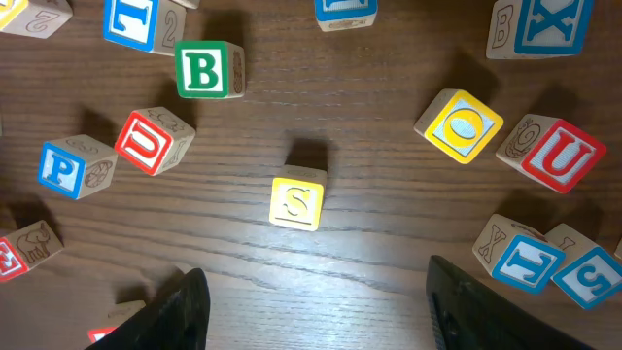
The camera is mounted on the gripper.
EE-frame delta to the yellow cube at [459, 124] (centimetres; use signs: + is right and up and forward): (8, 3, 9)
the blue-edged block at [63, 165] distance (gripper tips) (centimetres): 19
